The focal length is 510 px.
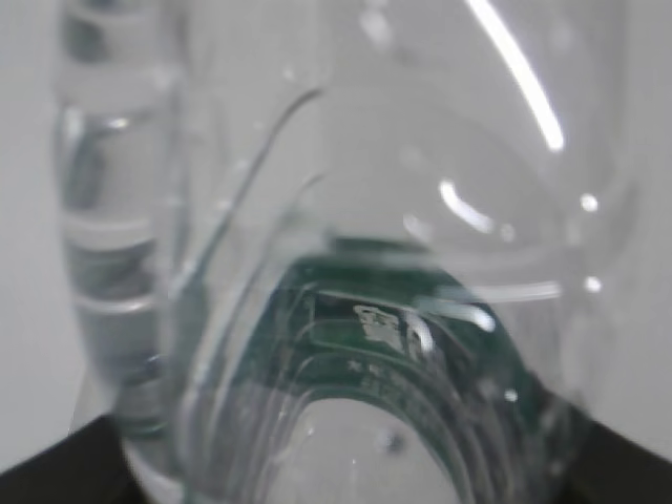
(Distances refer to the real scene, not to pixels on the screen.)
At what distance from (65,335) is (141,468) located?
1.421 ft

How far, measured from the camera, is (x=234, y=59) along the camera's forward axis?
331 millimetres

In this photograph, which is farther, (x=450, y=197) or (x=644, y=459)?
(x=450, y=197)

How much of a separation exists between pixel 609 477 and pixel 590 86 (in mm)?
306

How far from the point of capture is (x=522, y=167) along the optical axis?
1.084 ft

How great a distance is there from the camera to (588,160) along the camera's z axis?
12.81 inches

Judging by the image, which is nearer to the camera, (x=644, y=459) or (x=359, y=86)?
(x=644, y=459)

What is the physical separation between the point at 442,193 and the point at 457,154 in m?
0.027

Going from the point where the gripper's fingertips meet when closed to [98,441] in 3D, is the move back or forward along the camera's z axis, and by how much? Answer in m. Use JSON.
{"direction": "back", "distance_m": 0.048}

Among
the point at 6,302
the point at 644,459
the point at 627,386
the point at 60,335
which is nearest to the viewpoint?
the point at 644,459

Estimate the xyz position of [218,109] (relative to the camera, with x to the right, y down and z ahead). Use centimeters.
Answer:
(-7.8, -8.1, 33.8)

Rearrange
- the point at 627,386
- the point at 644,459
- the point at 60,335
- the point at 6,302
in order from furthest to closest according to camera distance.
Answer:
the point at 60,335 → the point at 6,302 → the point at 627,386 → the point at 644,459

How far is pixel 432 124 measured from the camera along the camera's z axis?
33.3 centimetres

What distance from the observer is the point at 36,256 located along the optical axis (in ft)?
1.283

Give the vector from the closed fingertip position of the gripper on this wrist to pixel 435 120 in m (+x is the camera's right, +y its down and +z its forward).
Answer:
(0.064, -0.098, 0.212)

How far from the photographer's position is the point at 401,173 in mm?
336

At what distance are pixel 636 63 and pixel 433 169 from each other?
0.133 m

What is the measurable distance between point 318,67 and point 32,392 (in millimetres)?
332

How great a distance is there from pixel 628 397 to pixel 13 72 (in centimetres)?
43.6

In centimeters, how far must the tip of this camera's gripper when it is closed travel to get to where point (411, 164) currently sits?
23.2

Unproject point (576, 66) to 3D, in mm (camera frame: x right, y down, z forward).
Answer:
(145, -101, 316)

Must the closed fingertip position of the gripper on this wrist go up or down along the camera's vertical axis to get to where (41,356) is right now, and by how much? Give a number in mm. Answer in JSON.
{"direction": "down", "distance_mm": 73}

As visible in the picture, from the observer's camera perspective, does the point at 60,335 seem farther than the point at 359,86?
Yes

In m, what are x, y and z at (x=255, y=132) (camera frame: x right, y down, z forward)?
(-0.054, -0.066, 0.337)

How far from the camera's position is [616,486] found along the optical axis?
6.1 centimetres

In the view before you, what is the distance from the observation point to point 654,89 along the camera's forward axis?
0.309 meters

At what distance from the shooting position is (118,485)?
0.062 m
